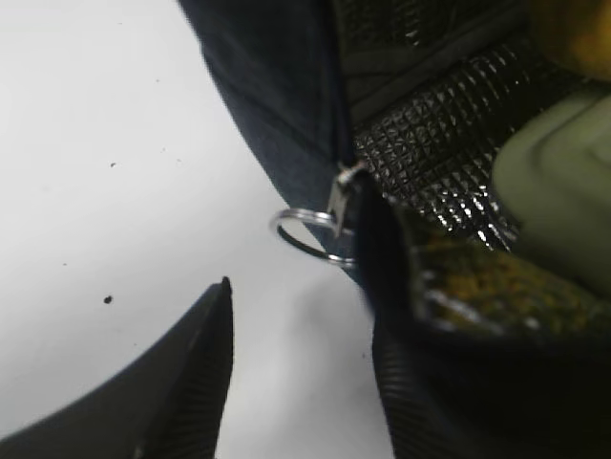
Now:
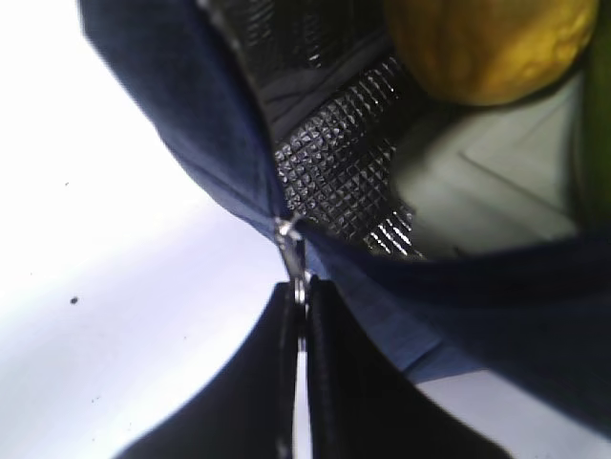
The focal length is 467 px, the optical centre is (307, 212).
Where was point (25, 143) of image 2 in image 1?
[76, 114]
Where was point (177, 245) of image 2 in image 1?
[230, 242]
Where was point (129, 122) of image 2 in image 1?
[188, 98]
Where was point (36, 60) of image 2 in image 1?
[96, 23]
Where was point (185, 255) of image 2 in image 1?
[238, 255]
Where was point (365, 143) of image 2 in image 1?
[461, 141]
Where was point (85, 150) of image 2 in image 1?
[139, 126]
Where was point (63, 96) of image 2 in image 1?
[120, 64]
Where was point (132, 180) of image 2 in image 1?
[186, 163]
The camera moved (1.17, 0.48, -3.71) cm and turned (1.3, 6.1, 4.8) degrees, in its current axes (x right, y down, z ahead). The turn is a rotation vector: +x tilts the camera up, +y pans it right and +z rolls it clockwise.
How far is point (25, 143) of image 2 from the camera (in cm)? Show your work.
Same point in image 1: (76, 114)
Lens distortion: small
Without the rotation = (76, 114) rotated by (-1.3, -6.1, -4.8) degrees = (4, 142)
Disparity in x = 4 - 25 = -21 px
Pixels from centre = 4 - 307 = -303 px
Depth = (focal length * move right - pixels from centre * move ahead) / disparity = (467 * 1.17 - (-303) * (-3.71)) / (-21) = (546.39 - 1124.13) / (-21) = -577.74 / (-21) = 27.5 cm
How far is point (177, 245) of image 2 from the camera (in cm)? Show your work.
Same point in image 1: (230, 242)
Lens distortion: small
Without the rotation = (230, 242) rotated by (-1.3, -6.1, -4.8) degrees = (181, 262)
Disparity in y = 262 - 245 = 17 px
Pixels from centre = 262 - 212 = 50 px
Depth = (focal length * move down - pixels from centre * move ahead) / disparity = (467 * 0.48 - 50 * (-3.71)) / 17 = (224.16 - (-185.5)) / 17 = 409.66 / 17 = 24.1 cm
